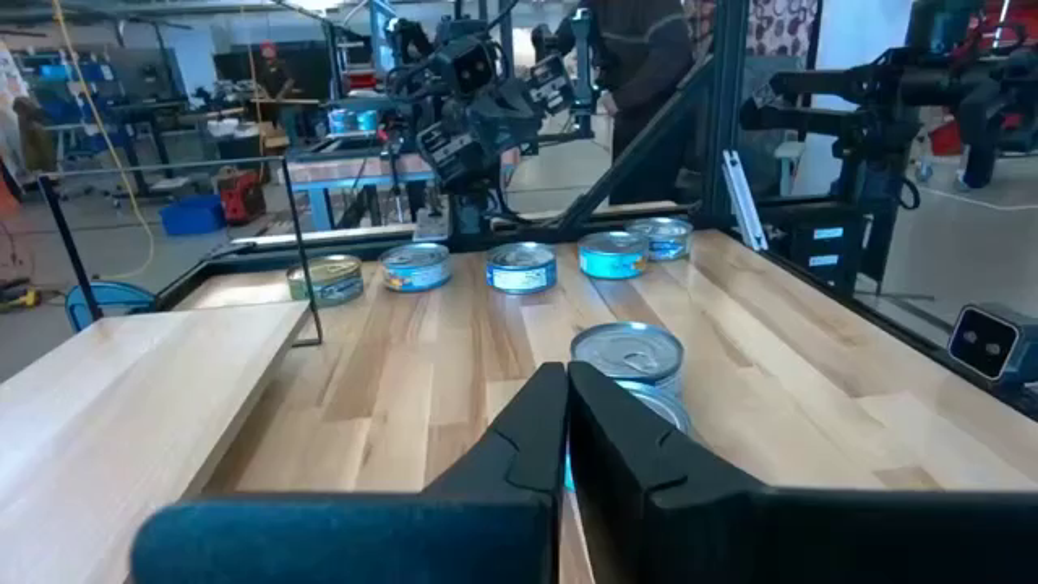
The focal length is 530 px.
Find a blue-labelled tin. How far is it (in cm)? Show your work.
Location: (521, 261)
Edges: (487, 267), (555, 267)
Size in pixels = 555 - 487 = 68 px
Physical size ≈ 7.9 cm
Depth = focal length × physical size / size in pixels = 530 × 7.9 / 68 = 61.6 cm
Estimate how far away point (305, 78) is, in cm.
384.0
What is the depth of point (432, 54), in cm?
60.6
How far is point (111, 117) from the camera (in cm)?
375.6
